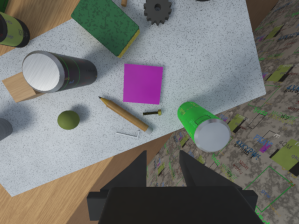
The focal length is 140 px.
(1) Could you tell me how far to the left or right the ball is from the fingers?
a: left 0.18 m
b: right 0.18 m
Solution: a
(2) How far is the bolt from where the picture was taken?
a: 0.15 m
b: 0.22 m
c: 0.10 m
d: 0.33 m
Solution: d
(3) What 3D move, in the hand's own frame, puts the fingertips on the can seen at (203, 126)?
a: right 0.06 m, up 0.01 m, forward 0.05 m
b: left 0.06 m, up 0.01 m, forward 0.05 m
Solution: a
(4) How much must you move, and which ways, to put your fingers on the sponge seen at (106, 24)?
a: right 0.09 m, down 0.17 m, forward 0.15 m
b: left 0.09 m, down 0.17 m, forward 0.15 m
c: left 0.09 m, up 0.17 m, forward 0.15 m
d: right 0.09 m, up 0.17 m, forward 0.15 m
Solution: c
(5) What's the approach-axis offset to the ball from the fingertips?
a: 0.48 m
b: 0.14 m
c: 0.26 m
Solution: b
